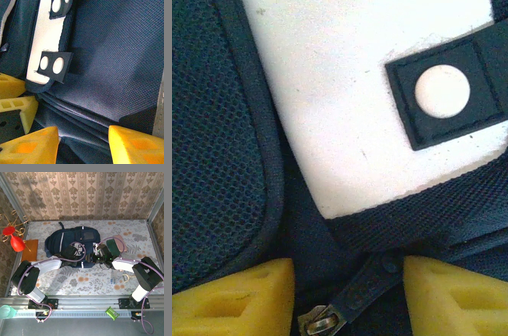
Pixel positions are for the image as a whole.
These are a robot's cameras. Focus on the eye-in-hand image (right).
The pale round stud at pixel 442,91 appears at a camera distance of 7.7 cm.
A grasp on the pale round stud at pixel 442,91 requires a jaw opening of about 1.4 cm.
